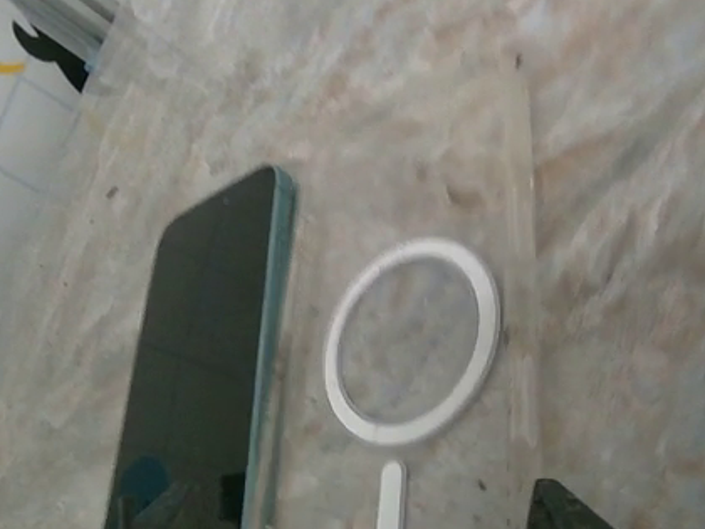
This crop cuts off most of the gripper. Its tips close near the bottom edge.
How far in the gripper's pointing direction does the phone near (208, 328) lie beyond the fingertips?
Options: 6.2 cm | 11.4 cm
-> 11.4 cm
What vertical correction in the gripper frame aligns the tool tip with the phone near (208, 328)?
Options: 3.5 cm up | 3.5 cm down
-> 3.5 cm down
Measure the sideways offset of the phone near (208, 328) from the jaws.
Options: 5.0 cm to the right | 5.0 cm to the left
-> 5.0 cm to the left
